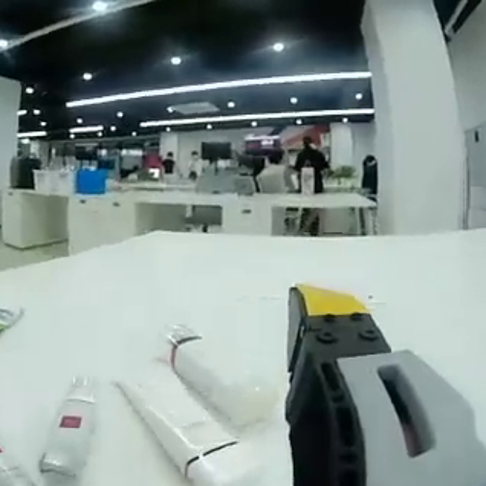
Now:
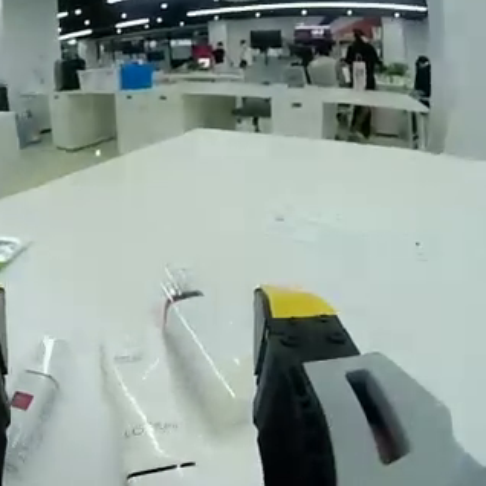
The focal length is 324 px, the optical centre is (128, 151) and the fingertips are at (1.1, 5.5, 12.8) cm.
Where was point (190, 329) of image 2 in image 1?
[200, 357]
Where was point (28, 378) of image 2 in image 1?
[72, 404]
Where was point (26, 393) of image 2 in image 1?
[74, 416]
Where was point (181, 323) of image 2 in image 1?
[189, 357]
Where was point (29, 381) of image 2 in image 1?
[74, 407]
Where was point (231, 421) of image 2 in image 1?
[249, 420]
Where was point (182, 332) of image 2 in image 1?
[191, 364]
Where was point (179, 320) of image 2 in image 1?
[187, 356]
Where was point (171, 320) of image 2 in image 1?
[179, 357]
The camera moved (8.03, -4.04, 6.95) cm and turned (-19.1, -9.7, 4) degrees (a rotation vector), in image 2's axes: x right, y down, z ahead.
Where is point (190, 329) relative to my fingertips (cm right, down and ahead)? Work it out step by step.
In image 1: (200, 357)
Lens distortion: too large to triangulate
Depth by eye ≈ 22.7 cm
Right of the camera ≈ 4.9 cm
Down from the camera ≈ 14.1 cm
From the fingertips = (right, down, depth) − fingertips = (4.9, 14.1, 22.7) − (1.1, 5.5, 12.8) = (3.8, 8.6, 9.9) cm
Between the fingers? no
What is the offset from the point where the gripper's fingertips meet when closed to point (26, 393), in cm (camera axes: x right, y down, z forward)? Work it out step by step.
In image 1: (74, 416)
Lens distortion: noticeable, but triangulation still works here
Without the rotation = (74, 416) rotated by (19.1, 9.7, -4) degrees = (146, 269)
Shift in y = 269 − 393 = -124 px
Pixels from centre = 269 − 151 = 118 px
Depth = (focal length × move down − pixels from centre × move ahead) / shift = (324 × (-4.04) − 118 × 6.95) / (-124) = (-1308.96 − 820.1) / (-124) = -2129.06 / (-124) = 17.2 cm
Right of the camera ≈ -7.1 cm
Down from the camera ≈ 17.0 cm
From the fingertips = (right, down, depth) − fingertips = (-7.1, 17.0, 17.2) − (1.1, 5.5, 12.8) = (-8.2, 11.5, 4.4) cm
Between the fingers? no
